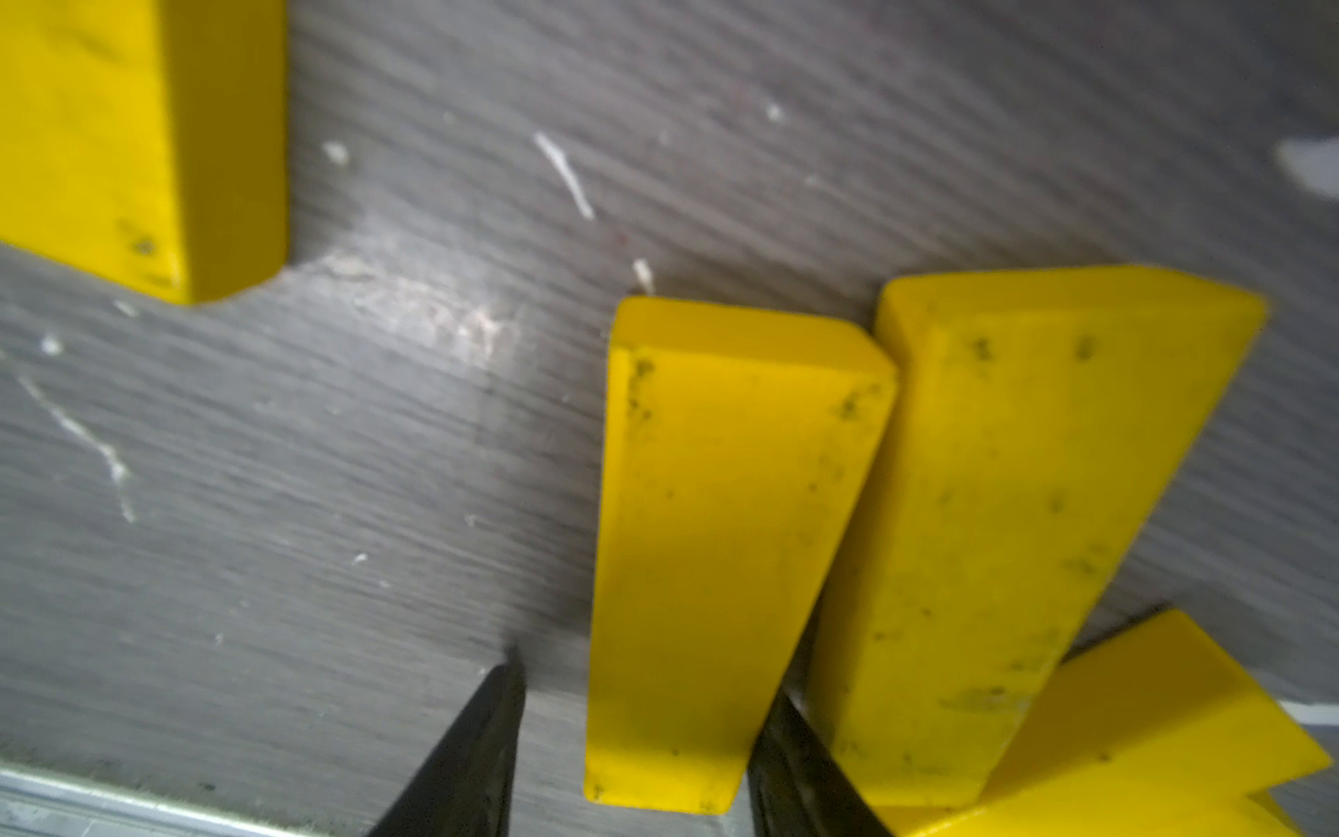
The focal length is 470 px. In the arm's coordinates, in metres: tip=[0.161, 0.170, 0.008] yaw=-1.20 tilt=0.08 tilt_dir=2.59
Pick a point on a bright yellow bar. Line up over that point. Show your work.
Bright yellow bar: pixel (699, 448)
Going straight down, the gripper lands at: (654, 688)
Error right in the image ~ 0.005 m
Error up in the image ~ 0.063 m
Image right, in the arm's axes = (cos(yaw), sin(yaw)) = (cos(-1.20), sin(-1.20)) = (0.362, -0.932)
Image up, in the arm's axes = (-sin(yaw), cos(yaw)) = (0.932, 0.362)
Move = error right * image right + error up * image up = 0.005 * (0.362, -0.932) + 0.063 * (0.932, 0.362) = (0.061, 0.018) m
Goal = tip + move = (0.161, 0.170) + (0.061, 0.018) = (0.222, 0.188) m
Distance to move = sqrt(0.061**2 + 0.018**2) = 0.064 m
Lined up already (within 0.02 m)? 0.064 >= 0.02, so no
